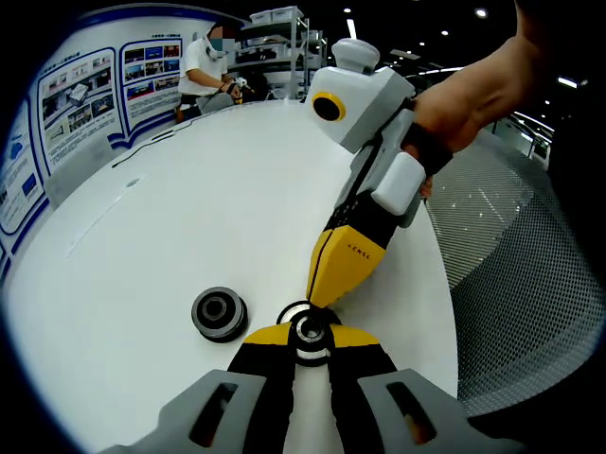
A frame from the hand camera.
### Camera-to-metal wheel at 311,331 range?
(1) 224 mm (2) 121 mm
2

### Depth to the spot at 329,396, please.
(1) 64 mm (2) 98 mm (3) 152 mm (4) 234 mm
2

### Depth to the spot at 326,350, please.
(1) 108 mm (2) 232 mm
1

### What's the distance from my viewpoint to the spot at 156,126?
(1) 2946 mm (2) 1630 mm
2

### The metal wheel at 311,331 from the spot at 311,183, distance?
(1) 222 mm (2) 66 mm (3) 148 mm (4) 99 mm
1

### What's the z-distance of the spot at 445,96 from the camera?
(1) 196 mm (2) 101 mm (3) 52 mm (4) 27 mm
2

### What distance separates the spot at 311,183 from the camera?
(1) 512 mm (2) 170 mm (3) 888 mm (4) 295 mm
4

